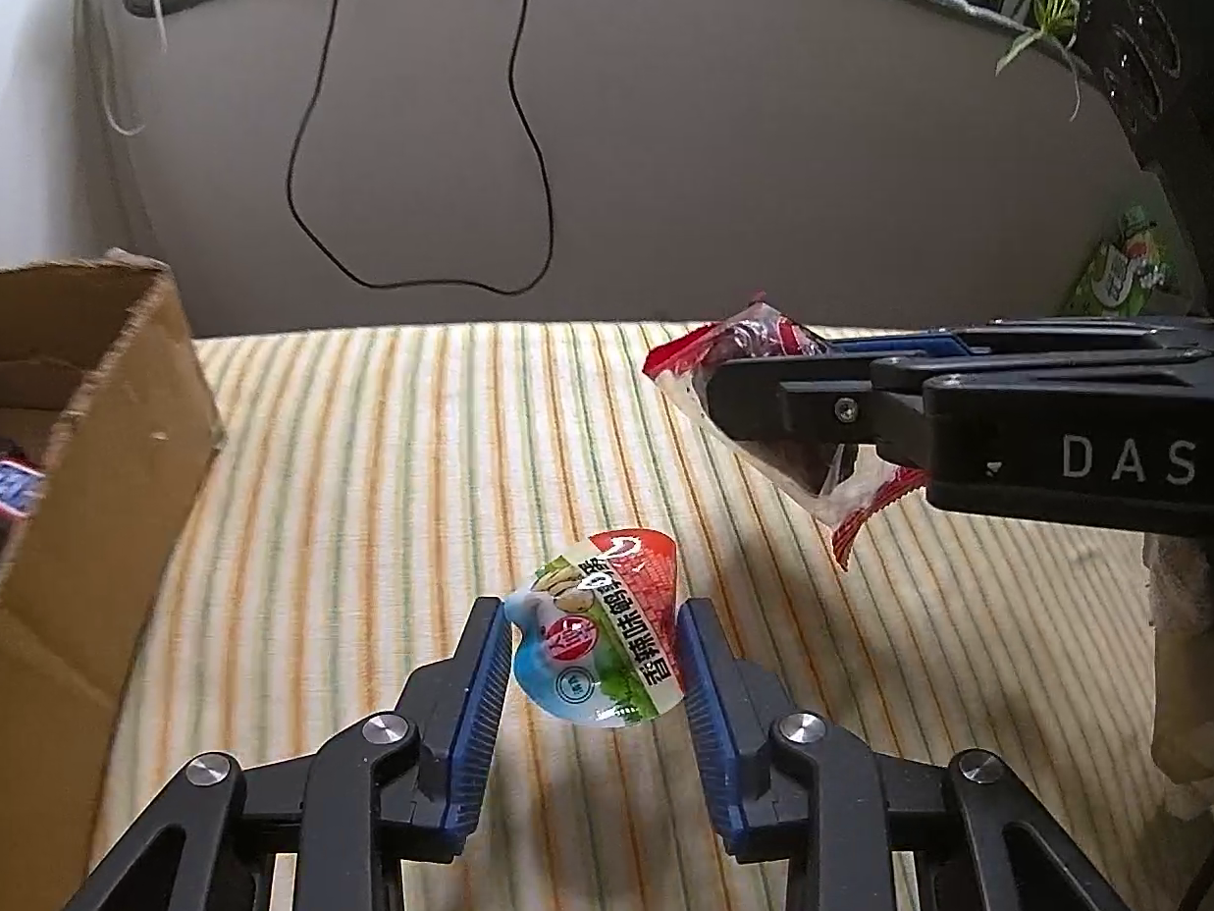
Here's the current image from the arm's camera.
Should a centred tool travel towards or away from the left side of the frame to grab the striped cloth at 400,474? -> towards
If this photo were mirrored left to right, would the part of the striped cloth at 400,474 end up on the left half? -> no
